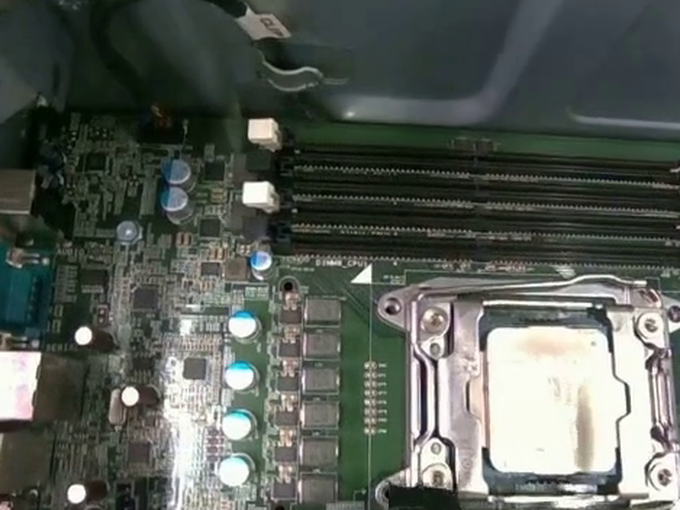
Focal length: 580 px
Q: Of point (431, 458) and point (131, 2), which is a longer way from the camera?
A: Point (431, 458)
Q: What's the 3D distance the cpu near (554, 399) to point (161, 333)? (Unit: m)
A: Approx. 0.121 m
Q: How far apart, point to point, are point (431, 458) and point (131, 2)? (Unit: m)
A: Approx. 0.143 m
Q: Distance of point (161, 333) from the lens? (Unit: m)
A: Approx. 0.178 m
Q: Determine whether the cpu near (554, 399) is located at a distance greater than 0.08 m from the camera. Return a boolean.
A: True
